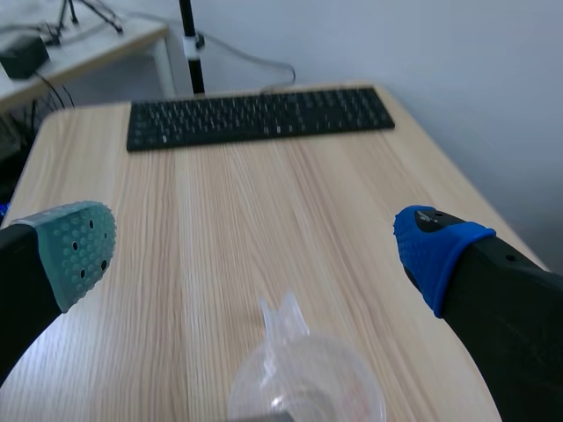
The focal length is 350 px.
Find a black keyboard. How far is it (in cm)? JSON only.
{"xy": [305, 113], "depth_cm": 55.5}
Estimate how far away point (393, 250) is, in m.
0.391
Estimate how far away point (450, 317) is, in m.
0.092
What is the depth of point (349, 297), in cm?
34.9
